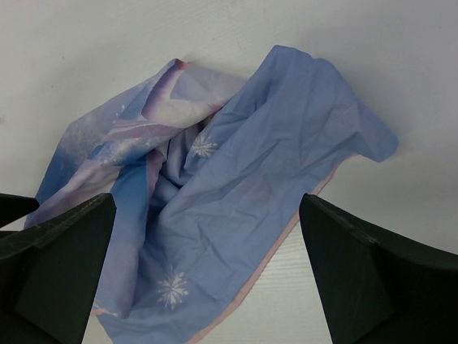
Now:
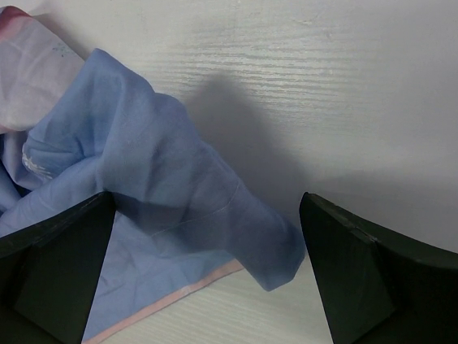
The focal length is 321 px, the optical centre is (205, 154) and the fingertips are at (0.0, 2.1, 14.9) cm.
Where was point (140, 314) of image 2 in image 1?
[288, 227]
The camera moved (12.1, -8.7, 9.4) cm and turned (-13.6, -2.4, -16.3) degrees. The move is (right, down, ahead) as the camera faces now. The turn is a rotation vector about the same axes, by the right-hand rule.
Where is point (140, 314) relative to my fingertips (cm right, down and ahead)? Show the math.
Same point in image 1: (288, 227)
Lens distortion: small
Corrected for the turn = (288, 227) rotated by (13.6, 2.4, 16.3) degrees = (287, 173)
Parallax in x = 287 − 140 = 147 px
Pixels from centre = 287 − 205 = 82 px
Depth = (focal length × move right − pixels from centre × move ahead) / parallax = (321 × 12.1 − 82 × 9.4) / 147 = (3884.1 − 770.8) / 147 = 3113.3 / 147 = 21.2 cm
Right of the camera = (x − centre x) × depth / focal length = (140 − 205) × 21.2 / 321 = -4.3 cm
Down from the camera = (y − centre y) × depth / focal length = (314 − 154) × 21.2 / 321 = 10.6 cm
Offset = (right, down, depth) − fingertips = (-4.3, 10.6, 21.2) − (0.0, 2.1, 14.9) = (-4.3, 8.5, 6.3) cm
Between the fingers? no
